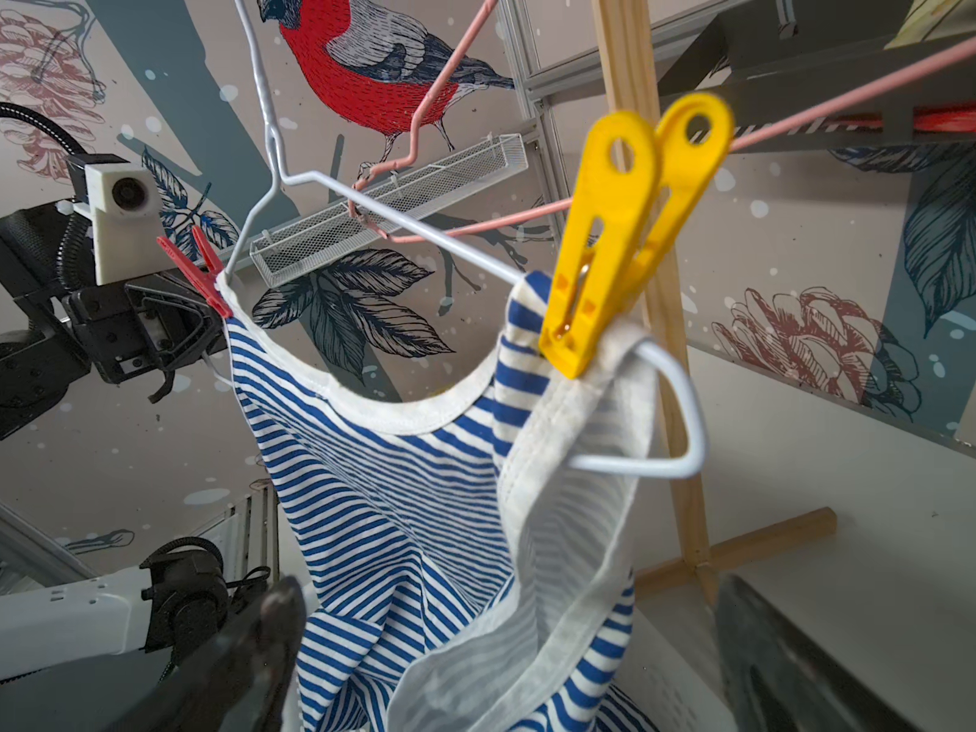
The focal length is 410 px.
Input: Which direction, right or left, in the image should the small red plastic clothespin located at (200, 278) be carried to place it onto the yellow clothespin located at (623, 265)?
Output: right
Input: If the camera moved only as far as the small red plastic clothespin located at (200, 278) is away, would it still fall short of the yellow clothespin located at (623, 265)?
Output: no
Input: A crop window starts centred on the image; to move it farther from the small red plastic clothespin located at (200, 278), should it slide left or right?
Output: right
